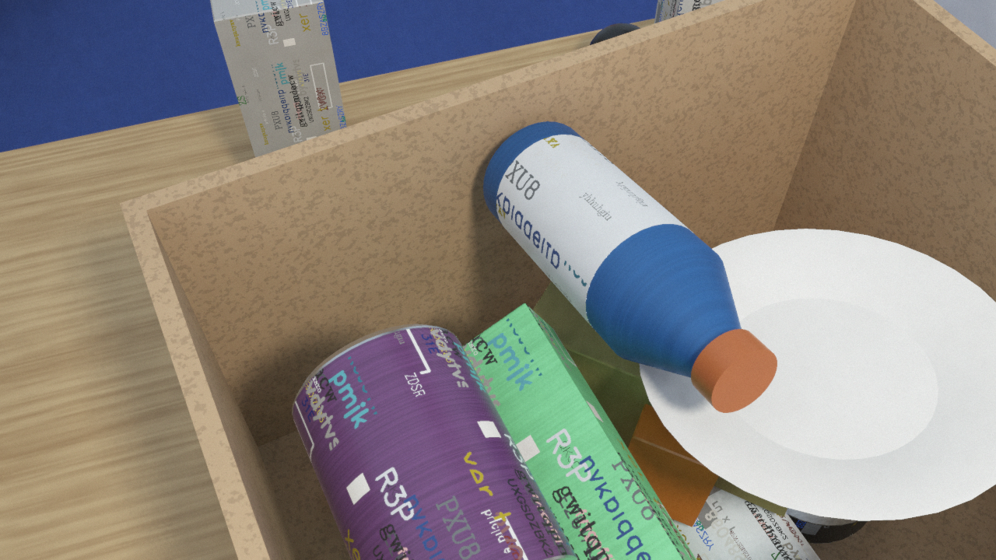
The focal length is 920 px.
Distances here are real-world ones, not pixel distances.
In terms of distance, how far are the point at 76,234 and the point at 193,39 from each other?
1.517m

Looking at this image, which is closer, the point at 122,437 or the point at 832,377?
the point at 832,377

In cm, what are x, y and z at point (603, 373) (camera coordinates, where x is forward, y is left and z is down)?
(43.6, -5.0, 4.4)

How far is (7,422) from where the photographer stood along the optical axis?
1.881 feet

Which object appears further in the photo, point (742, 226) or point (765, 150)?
point (742, 226)

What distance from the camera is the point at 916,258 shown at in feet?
1.405

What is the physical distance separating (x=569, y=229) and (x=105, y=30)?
1980mm

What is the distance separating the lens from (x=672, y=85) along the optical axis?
0.485 m

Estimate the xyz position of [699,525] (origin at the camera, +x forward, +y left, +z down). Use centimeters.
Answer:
(45.8, -10.0, 12.2)

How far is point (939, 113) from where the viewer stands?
0.479 meters

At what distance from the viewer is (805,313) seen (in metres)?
0.427

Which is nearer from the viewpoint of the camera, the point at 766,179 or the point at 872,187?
the point at 872,187

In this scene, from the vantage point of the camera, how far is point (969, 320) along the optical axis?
1.320 feet

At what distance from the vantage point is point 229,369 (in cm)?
49.0

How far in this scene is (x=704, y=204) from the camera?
0.590 meters

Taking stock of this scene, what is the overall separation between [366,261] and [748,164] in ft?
0.836

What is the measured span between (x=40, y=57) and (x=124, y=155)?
1.533 m
